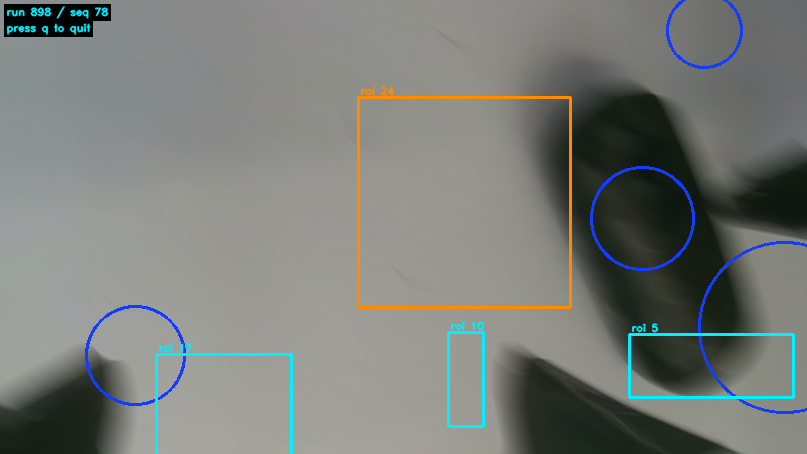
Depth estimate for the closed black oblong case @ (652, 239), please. 12.4 inches
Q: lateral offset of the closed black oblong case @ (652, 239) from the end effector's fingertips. 6.3 inches right
